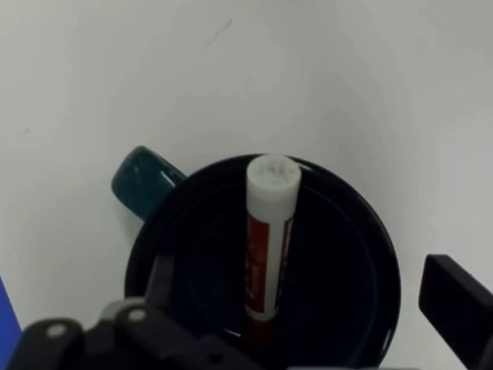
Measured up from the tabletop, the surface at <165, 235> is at 7 centimetres.
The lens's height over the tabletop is 26 centimetres.
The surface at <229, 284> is 5 centimetres above the tabletop.
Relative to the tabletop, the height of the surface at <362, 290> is 6 centimetres.
